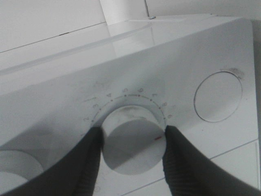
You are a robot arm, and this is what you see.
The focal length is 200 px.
Query: I'm curious how wide the round button at <218, 97> is. In millimeters, please.
Result: 35 mm
Query: Find the depth of the round button at <218, 97>. In millimeters, please.
Result: 135 mm
